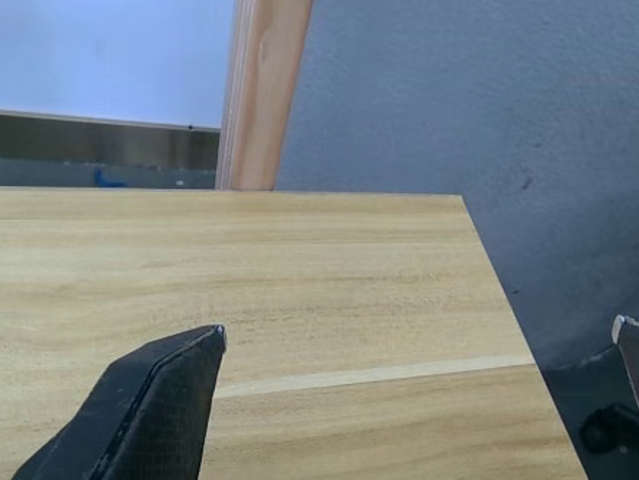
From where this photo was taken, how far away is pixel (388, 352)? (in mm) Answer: approximately 215 mm
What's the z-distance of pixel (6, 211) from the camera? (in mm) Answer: approximately 224 mm
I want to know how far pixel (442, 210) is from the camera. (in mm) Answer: approximately 276 mm
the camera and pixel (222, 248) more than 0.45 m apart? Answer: no
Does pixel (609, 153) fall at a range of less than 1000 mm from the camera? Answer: yes
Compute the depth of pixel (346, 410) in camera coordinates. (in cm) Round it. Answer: approximately 20 cm
